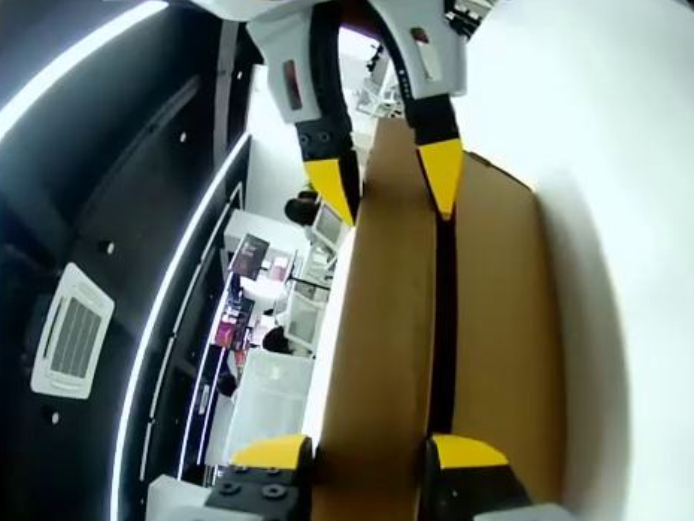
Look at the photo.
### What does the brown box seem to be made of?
Cardboard

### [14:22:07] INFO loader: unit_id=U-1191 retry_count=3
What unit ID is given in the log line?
The unit ID in the log line is U-1191.

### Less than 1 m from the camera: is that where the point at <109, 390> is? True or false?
False

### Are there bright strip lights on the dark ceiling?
Yes, there are.

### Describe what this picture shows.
Grippers with yellow tips are positioned around a brown cardboard box on a white surface, with a sideways view of a room with a dark ceiling, strip lights and people in the background.

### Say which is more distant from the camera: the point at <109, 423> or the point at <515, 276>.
point at <109, 423>

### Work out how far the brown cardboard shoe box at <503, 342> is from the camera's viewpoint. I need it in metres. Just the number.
0.15

